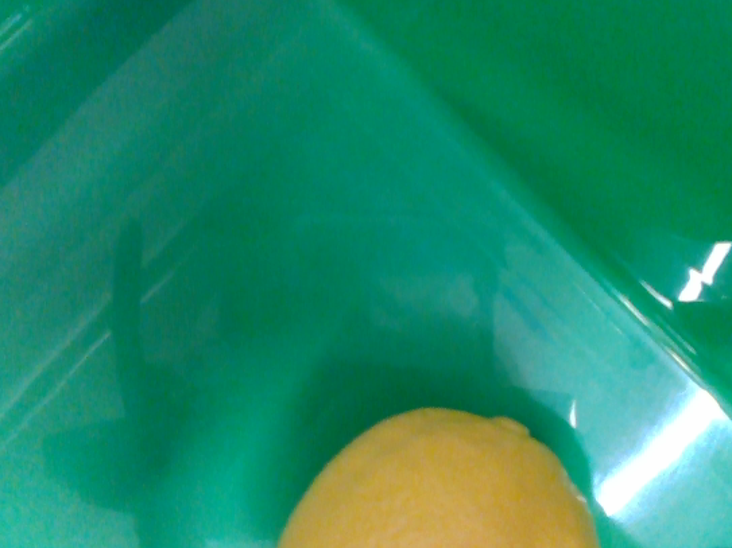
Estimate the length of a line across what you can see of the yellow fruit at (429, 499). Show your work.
Actual span: about 4.6 cm
Edges: (302, 499), (583, 499)
Span in pixels = 583 - 302 = 281 px
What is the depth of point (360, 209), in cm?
16.2
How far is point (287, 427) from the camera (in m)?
0.16
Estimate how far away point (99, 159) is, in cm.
15.3
